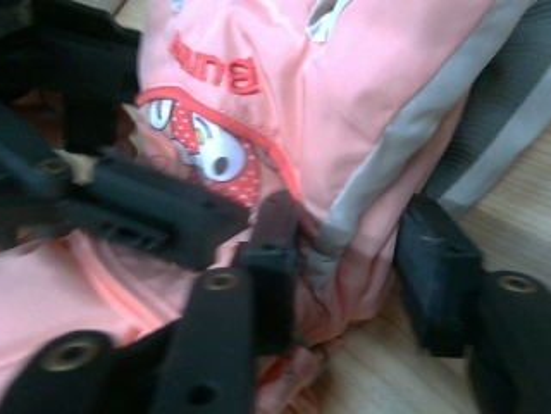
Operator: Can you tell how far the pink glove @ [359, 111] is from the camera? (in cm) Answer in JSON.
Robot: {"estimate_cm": 7.4}
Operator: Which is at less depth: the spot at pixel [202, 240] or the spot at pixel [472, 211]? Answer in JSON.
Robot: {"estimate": "spot at pixel [202, 240]"}
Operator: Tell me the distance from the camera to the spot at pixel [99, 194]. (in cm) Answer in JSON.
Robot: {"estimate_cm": 7.9}
